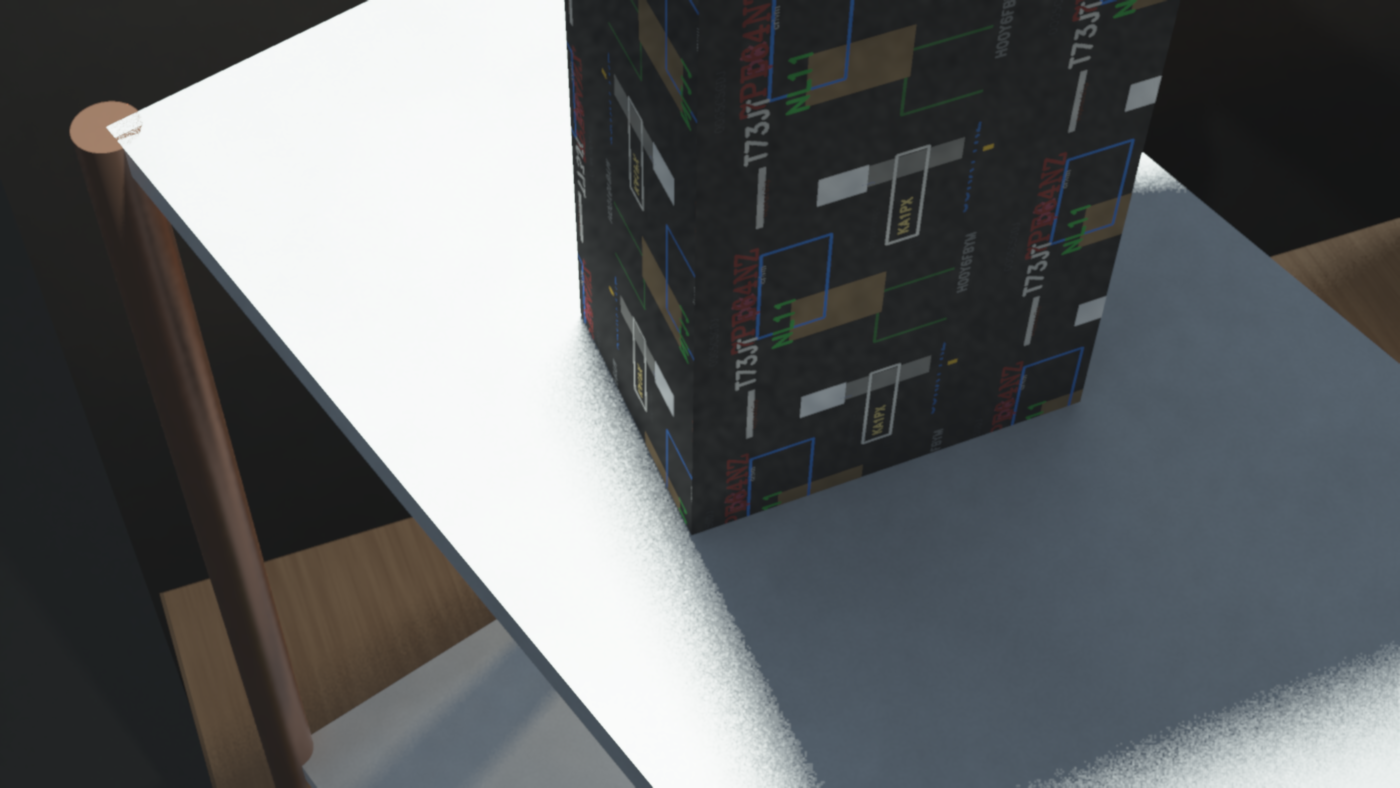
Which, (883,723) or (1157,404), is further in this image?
(1157,404)

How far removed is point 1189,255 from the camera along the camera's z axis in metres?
0.469

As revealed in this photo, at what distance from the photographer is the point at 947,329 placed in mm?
403

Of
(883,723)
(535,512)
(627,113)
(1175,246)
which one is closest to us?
(627,113)

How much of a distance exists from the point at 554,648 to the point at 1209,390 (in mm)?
147

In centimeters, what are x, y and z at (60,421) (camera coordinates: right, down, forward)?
(-57.3, 2.5, 193.2)

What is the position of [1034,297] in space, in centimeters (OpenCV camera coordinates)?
(6.3, -1.8, 40.7)

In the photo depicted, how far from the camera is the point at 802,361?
392 mm

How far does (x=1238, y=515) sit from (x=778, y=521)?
9.1 centimetres

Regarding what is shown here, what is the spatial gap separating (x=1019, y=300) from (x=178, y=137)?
20.0 cm

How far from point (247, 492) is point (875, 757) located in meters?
0.873

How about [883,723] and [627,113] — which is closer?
[627,113]

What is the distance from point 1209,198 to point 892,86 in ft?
3.440

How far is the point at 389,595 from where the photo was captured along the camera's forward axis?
3.670ft

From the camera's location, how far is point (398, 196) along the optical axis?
477 millimetres

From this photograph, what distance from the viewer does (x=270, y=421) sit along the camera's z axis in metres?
1.178

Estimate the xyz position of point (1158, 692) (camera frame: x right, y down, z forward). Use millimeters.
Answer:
(86, 56, 403)

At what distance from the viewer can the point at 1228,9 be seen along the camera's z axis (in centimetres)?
121.2

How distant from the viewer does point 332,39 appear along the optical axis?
0.508 m

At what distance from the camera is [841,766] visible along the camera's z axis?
0.393 meters

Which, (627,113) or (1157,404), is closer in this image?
(627,113)

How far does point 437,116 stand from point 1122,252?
15.7 centimetres

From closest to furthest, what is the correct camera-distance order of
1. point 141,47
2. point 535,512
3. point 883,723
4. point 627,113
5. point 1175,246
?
point 627,113 → point 883,723 → point 535,512 → point 1175,246 → point 141,47
